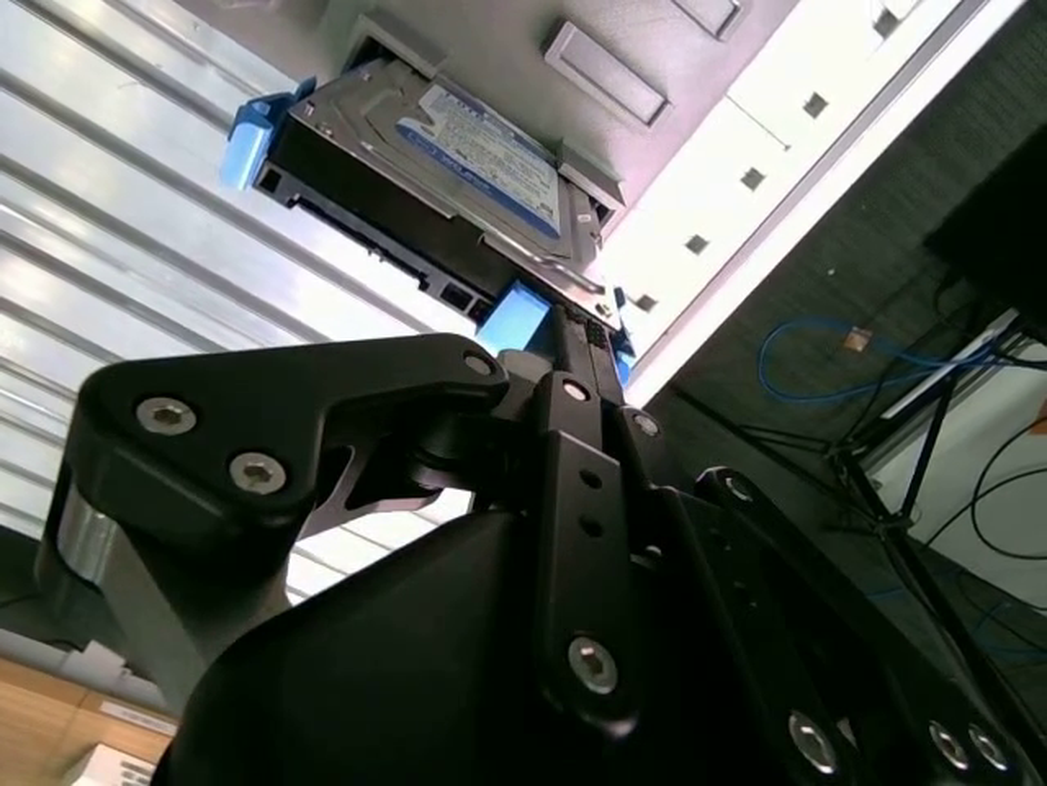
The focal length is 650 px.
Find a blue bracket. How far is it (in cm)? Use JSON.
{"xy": [256, 123], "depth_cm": 14.3}
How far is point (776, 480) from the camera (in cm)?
144.9
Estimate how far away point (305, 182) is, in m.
0.16
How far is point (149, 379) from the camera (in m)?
0.08
